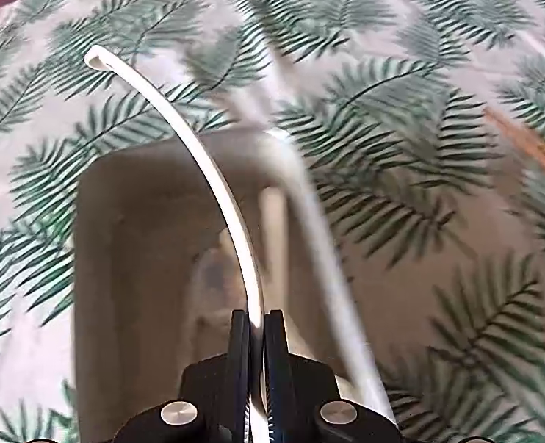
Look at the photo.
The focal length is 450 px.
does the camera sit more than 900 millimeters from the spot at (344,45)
no

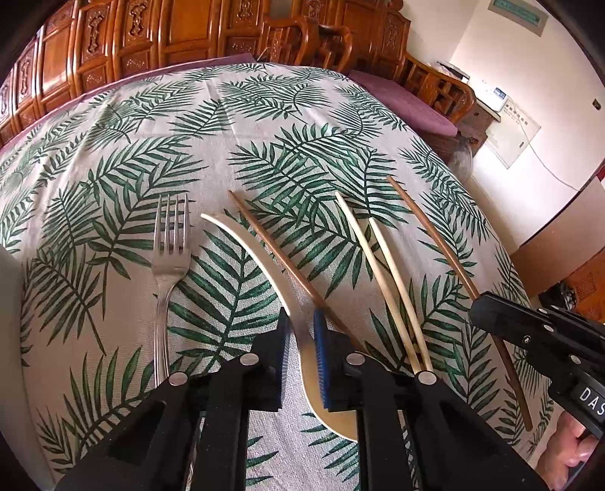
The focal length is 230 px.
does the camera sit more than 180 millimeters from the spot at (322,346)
no

